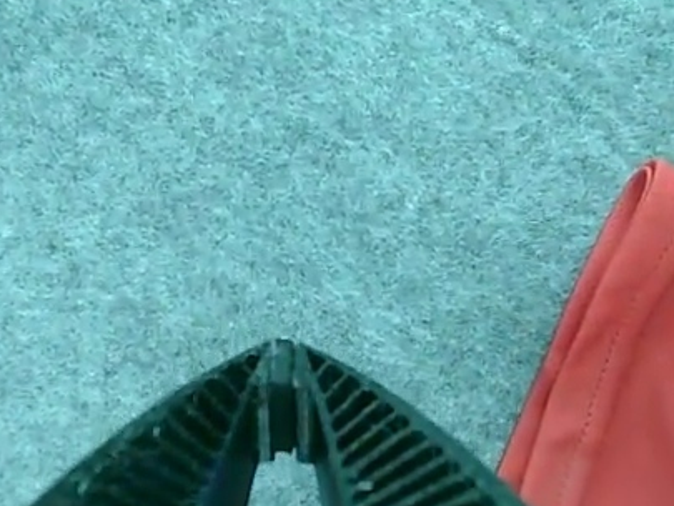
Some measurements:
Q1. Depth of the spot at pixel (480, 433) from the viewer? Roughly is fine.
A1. 21 centimeters

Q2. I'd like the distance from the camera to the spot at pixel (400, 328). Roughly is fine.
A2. 21 centimeters

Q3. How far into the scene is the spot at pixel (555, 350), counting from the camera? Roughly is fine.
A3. 21 centimeters

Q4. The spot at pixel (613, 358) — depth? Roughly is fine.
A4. 20 centimeters

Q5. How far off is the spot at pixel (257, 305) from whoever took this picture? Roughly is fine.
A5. 21 centimeters

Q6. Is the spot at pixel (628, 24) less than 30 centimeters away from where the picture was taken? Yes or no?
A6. yes

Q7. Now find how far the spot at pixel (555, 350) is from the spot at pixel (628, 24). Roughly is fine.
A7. 9 centimeters

